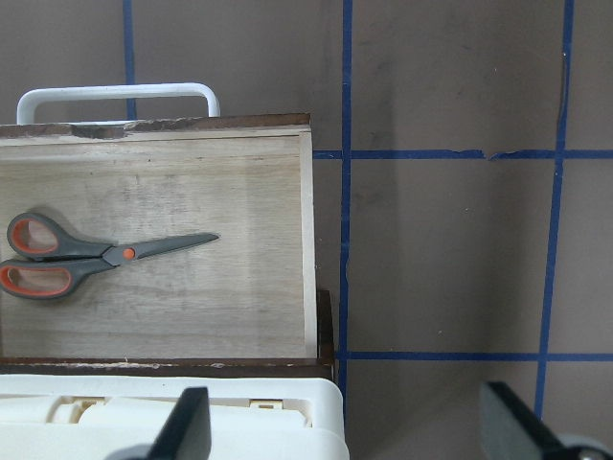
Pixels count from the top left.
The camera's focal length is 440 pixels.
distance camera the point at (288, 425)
I'd say 26.3 cm.
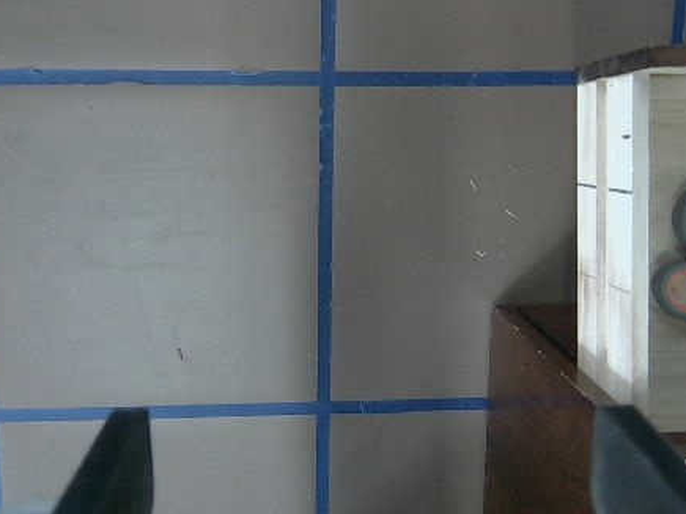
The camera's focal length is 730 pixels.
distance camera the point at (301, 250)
I'd say 51.0 cm.
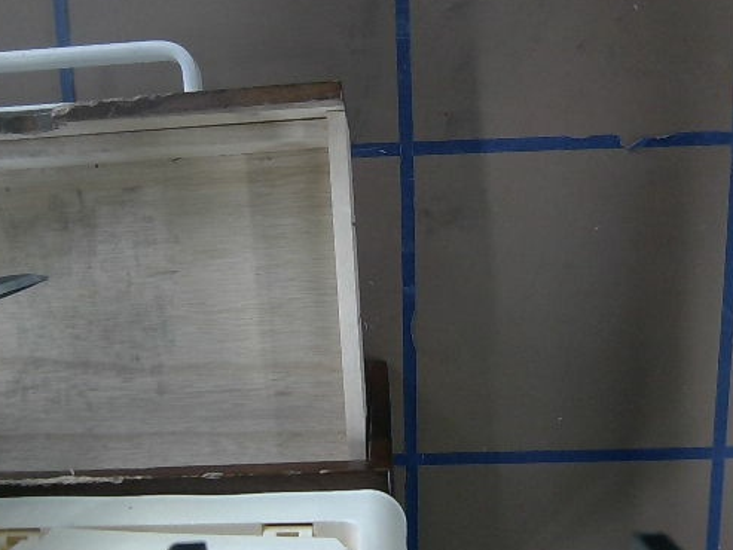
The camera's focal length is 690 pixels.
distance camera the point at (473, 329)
I'd say 52.0 cm.
